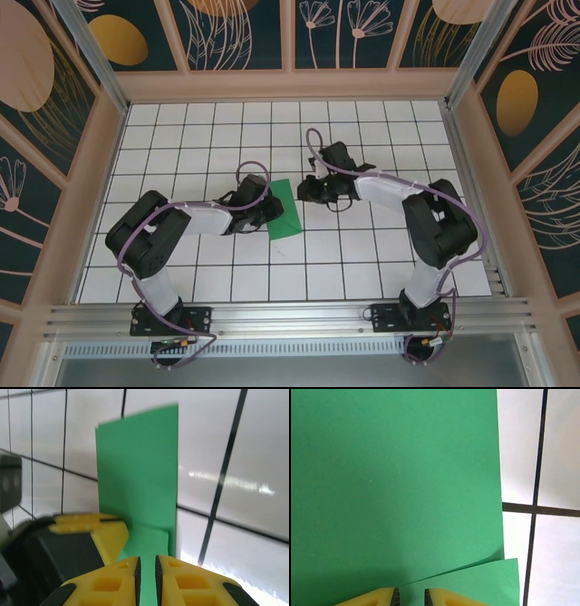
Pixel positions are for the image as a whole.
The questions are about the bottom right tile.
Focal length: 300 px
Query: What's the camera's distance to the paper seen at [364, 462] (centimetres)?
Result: 8.7
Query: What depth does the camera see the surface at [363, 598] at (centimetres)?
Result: 8.0
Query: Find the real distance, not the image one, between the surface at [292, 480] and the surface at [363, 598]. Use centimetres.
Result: 3.7
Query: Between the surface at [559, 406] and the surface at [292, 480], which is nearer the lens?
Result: surface at [292, 480]
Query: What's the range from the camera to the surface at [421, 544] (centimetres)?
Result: 10.2
